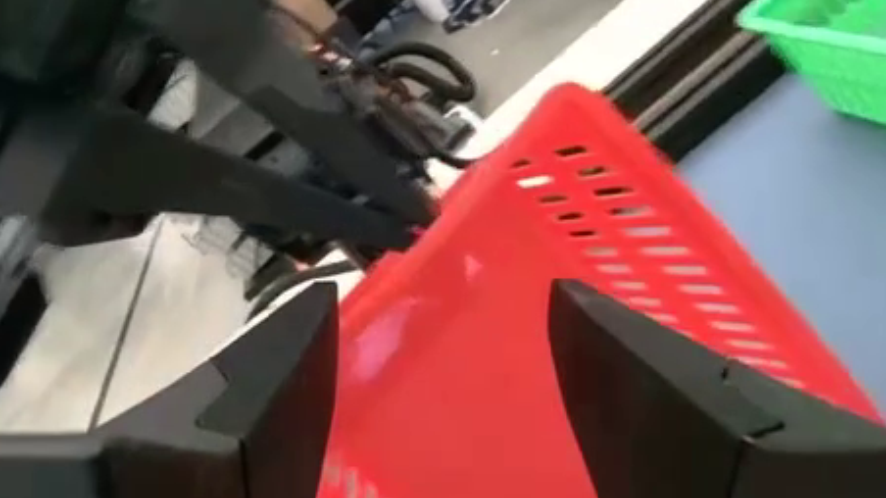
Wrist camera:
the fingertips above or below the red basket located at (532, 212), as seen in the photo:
below
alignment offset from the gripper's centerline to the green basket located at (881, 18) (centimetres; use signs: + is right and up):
20.7, 3.4
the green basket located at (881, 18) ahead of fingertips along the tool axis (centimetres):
18.8
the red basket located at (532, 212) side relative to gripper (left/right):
right
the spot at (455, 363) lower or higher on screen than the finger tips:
lower
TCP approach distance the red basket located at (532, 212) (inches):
2.1
